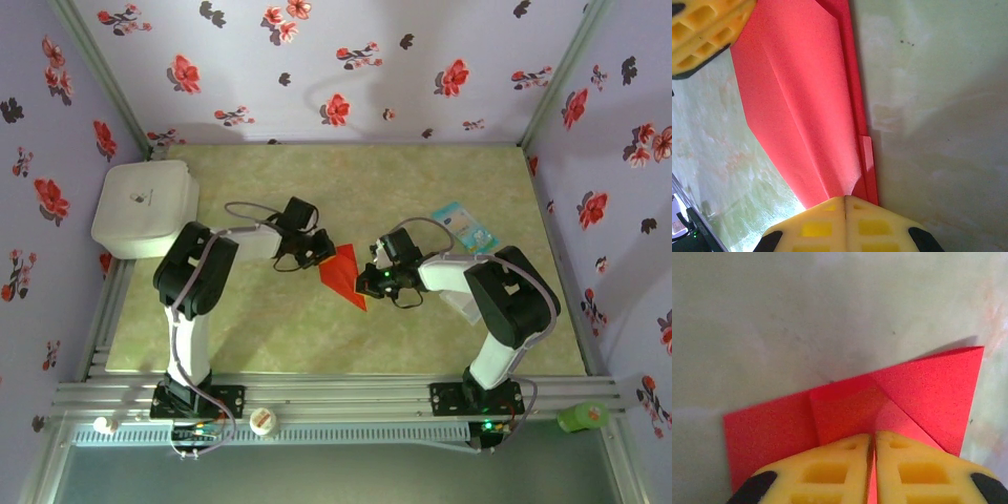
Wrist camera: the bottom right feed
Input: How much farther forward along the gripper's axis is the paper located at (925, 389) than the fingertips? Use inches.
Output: about 0.4 inches
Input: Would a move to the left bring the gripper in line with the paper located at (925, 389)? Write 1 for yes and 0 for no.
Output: 0
